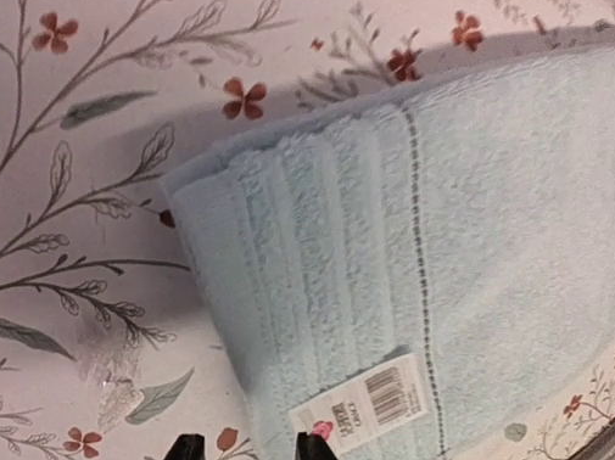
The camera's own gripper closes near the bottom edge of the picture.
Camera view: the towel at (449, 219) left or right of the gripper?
Right
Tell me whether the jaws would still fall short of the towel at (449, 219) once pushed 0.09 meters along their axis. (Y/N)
N
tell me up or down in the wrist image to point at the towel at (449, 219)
Up
